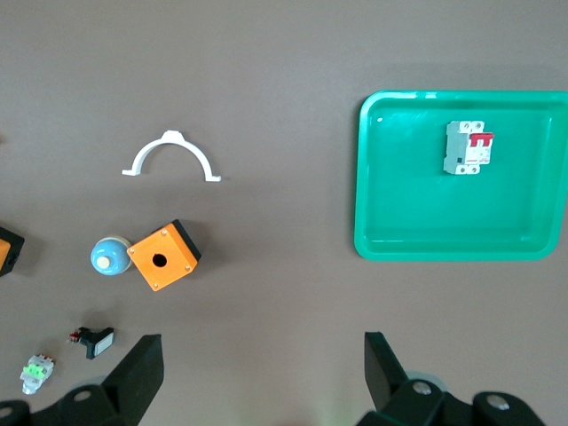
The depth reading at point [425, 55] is 20.2 in.
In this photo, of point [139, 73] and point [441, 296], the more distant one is point [441, 296].
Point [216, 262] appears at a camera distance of 23.0 in.
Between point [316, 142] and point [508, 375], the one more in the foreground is point [316, 142].
